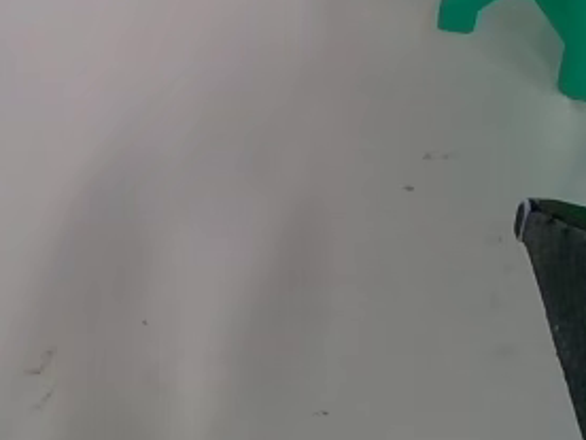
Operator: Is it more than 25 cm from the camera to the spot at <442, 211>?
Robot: No.
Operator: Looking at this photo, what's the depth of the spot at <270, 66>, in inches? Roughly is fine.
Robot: 8 in.
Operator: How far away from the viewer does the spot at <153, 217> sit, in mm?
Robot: 169 mm.
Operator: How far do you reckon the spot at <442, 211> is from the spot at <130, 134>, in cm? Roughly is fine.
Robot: 7 cm.
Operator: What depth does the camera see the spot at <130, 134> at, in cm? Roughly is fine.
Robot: 18 cm.
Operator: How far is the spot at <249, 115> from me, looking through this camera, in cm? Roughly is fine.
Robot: 18 cm.
